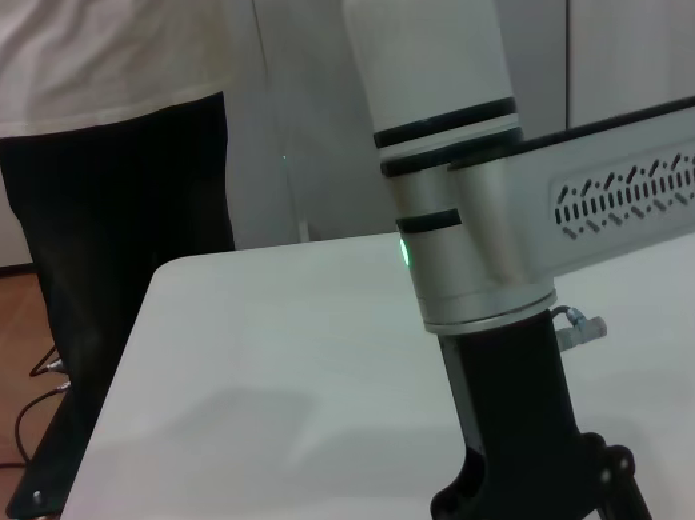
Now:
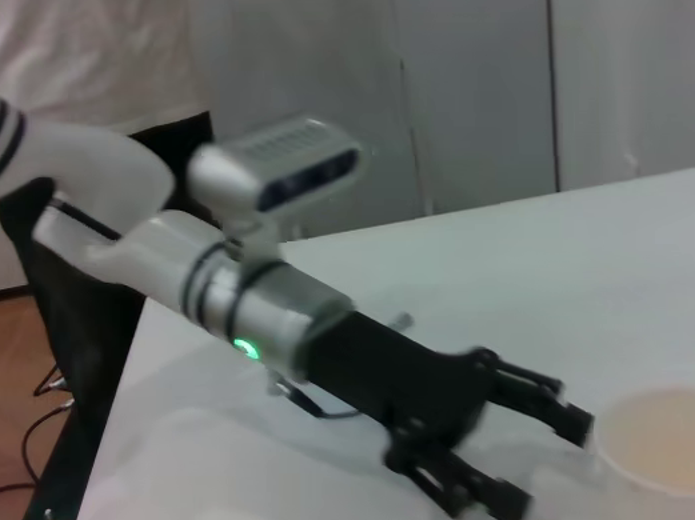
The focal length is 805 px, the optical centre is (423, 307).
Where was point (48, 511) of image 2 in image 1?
[37, 493]
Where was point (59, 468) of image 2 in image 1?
[51, 450]
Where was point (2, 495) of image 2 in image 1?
out of view
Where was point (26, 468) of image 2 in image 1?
[17, 448]
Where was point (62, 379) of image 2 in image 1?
[59, 361]
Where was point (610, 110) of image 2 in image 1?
hidden
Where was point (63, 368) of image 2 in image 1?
[61, 350]
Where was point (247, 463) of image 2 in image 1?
[238, 463]
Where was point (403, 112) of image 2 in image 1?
hidden
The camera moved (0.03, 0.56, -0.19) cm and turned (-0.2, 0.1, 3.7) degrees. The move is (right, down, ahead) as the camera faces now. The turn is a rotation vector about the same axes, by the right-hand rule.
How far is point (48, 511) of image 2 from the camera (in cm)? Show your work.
Match in image 1: (37, 493)
Lens distortion: small
Without the rotation = (37, 493) rotated by (0.2, -0.1, -3.7) degrees = (48, 515)
Disparity in y = 515 − 511 = 4 px, too small to triangulate
Depth ≈ 148.1 cm
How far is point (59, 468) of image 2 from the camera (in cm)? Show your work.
Match in image 1: (51, 450)
Lens distortion: small
Without the rotation = (51, 450) rotated by (0.2, -0.1, -3.7) degrees = (59, 471)
Disparity in y = 471 − 468 = 3 px, too small to triangulate
Depth ≈ 157.4 cm
